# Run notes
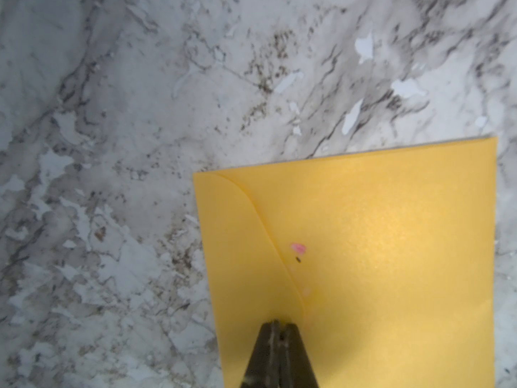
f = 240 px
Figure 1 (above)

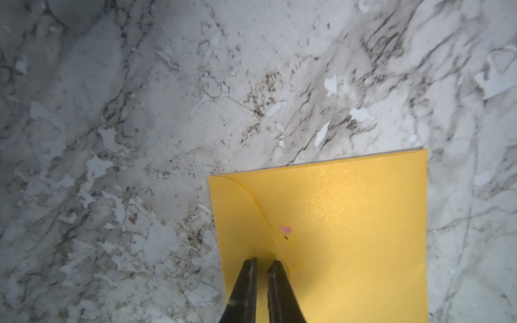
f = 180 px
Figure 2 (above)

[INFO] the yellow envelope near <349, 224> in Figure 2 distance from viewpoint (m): 0.091
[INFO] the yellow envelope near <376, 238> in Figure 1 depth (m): 0.084
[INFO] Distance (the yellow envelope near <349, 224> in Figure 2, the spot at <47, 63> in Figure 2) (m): 0.162
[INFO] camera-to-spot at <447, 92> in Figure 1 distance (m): 0.078
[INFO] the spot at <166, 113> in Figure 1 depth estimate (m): 0.090
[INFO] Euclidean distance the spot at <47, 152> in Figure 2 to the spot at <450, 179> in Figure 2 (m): 0.201
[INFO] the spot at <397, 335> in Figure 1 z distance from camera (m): 0.087
